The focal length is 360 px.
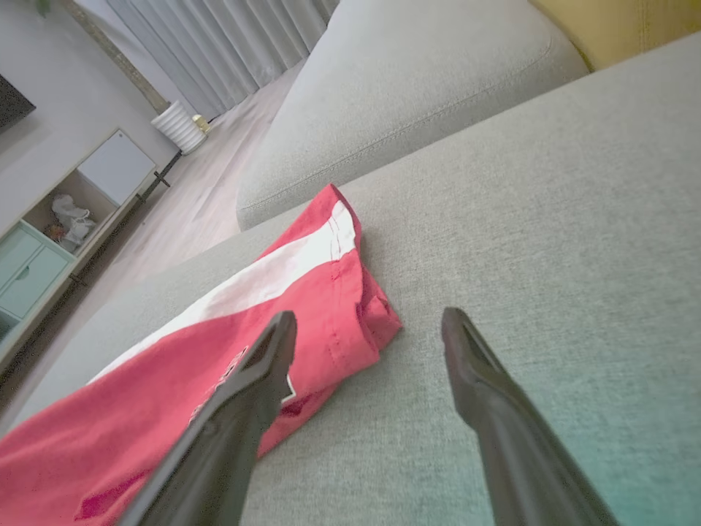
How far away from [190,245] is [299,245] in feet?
5.209

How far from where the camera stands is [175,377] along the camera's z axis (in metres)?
0.229

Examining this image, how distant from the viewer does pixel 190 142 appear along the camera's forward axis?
3.292m

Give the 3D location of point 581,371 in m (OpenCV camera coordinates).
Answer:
(0.085, 0.040, 0.125)

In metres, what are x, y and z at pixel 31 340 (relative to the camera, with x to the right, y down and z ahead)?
(-1.855, 0.450, 2.069)

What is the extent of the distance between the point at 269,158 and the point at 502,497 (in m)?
0.617

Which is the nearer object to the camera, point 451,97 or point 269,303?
point 269,303

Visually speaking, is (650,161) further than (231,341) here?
No

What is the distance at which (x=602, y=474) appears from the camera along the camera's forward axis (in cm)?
10.3

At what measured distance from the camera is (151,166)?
2.671 meters

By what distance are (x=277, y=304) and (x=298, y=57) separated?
3.767m

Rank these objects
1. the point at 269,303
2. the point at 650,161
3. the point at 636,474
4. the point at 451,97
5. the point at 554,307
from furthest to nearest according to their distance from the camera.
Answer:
1. the point at 451,97
2. the point at 269,303
3. the point at 650,161
4. the point at 554,307
5. the point at 636,474

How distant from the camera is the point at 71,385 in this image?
0.384 metres

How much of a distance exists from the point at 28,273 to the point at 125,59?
2.075 meters

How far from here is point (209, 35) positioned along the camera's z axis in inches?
134.14

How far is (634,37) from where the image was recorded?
1.167ft

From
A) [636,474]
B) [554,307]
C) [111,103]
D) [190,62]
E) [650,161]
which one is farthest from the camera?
[190,62]

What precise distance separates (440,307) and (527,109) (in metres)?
0.202

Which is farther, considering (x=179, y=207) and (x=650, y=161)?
(x=179, y=207)

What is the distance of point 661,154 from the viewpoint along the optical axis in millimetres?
173

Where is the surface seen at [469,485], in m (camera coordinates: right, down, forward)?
(0.042, 0.079, 0.120)

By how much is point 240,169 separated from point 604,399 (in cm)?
214.2

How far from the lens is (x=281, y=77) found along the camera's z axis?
3436 mm
